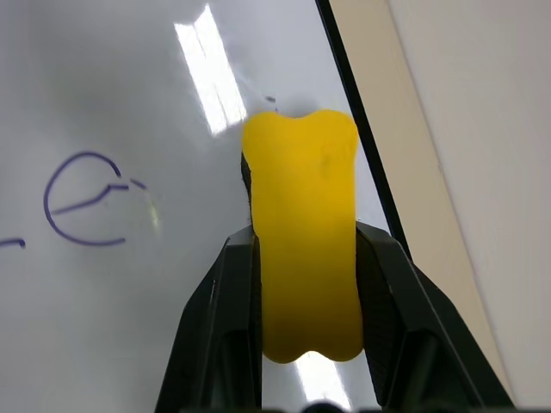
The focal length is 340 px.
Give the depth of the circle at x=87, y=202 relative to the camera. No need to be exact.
approximately 11 centimetres
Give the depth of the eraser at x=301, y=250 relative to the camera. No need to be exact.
approximately 9 centimetres
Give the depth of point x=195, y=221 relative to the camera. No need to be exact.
approximately 11 centimetres
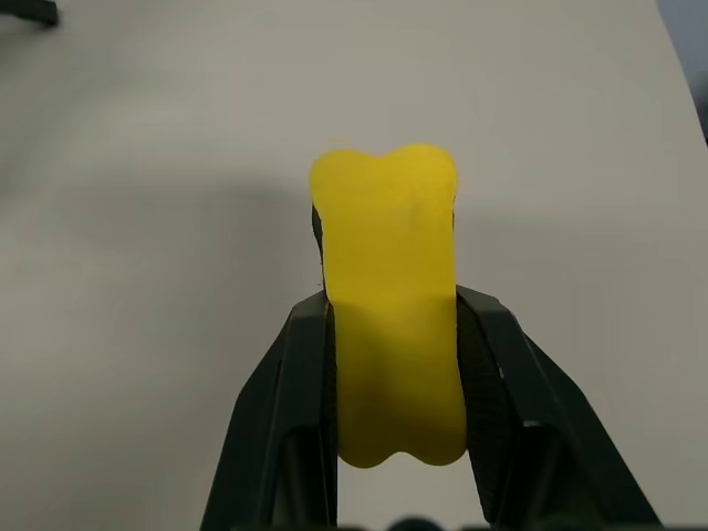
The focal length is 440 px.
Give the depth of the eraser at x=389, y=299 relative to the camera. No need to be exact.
approximately 9 centimetres
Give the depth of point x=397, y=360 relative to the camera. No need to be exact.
approximately 8 centimetres
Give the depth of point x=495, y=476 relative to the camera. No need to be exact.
approximately 7 centimetres
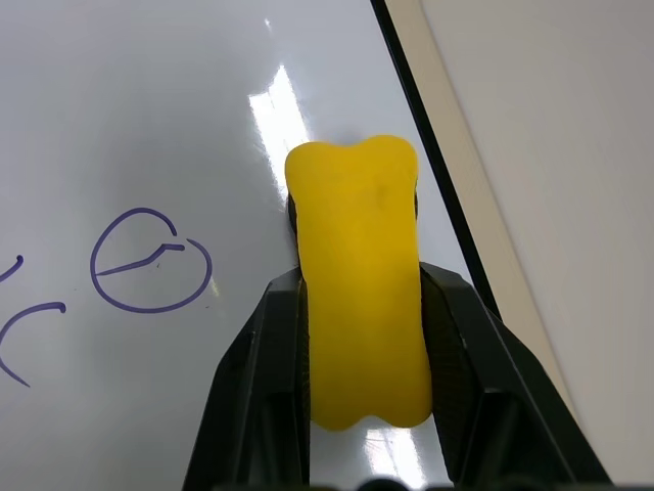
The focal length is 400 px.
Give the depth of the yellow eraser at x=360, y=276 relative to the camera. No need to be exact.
approximately 9 centimetres
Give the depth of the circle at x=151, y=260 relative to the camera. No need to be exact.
approximately 12 centimetres
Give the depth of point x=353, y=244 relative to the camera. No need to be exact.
approximately 9 centimetres
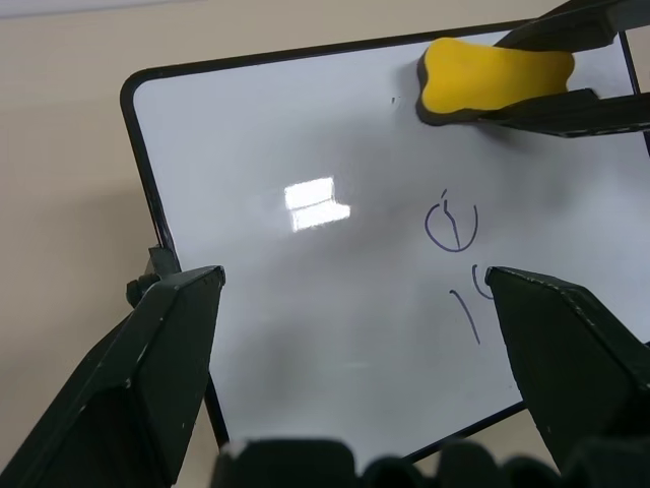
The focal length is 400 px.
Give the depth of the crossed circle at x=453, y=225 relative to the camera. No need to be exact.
approximately 20 centimetres
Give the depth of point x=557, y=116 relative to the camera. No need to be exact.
approximately 17 centimetres
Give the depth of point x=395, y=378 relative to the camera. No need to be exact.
approximately 19 centimetres
